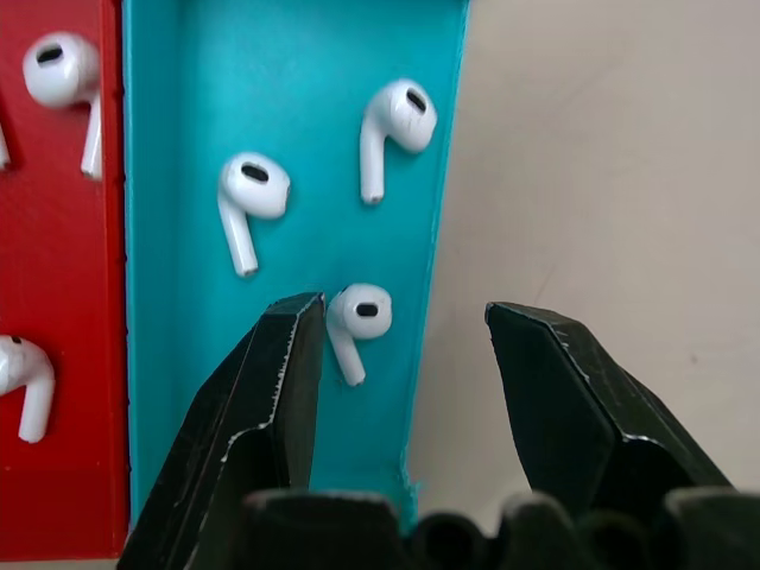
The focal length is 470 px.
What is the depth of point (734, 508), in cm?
5.3
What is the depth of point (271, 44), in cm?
11.8
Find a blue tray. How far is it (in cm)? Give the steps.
Position in the image: (228, 77)
Edge pixels: (128, 260), (432, 260)
Size in pixels = 432 − 128 = 304 px
Real size ≈ 7.9 cm
Depth = focal length × real size / size in pixels = 470 × 7.9 / 304 = 12.2 cm
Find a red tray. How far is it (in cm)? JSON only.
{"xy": [62, 220], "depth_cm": 12.1}
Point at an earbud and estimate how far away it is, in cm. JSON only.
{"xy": [62, 64], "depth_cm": 10.5}
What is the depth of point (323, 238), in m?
0.130
